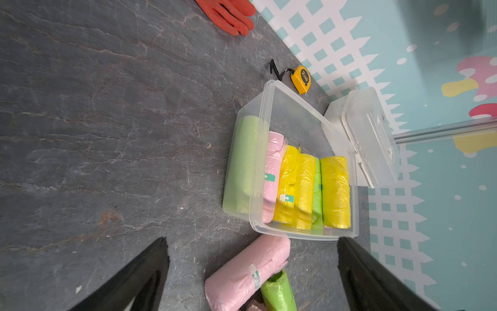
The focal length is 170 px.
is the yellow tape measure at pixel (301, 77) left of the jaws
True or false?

false

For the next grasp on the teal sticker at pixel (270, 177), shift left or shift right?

right

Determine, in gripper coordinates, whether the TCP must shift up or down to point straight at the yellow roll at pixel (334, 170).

down

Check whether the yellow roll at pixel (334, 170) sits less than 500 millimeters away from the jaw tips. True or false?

true

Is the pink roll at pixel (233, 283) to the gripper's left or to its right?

left

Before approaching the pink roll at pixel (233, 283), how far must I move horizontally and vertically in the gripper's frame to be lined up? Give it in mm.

21 millimeters to the left, 146 millimeters down

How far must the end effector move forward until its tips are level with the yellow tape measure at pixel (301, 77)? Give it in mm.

408 millimeters

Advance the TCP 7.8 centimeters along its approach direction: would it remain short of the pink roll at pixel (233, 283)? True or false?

false

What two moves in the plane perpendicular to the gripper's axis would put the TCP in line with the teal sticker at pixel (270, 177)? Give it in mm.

31 millimeters to the right, 72 millimeters down

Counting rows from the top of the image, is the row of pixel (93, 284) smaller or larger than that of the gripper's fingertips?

larger

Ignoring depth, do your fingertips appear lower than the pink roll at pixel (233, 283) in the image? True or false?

false

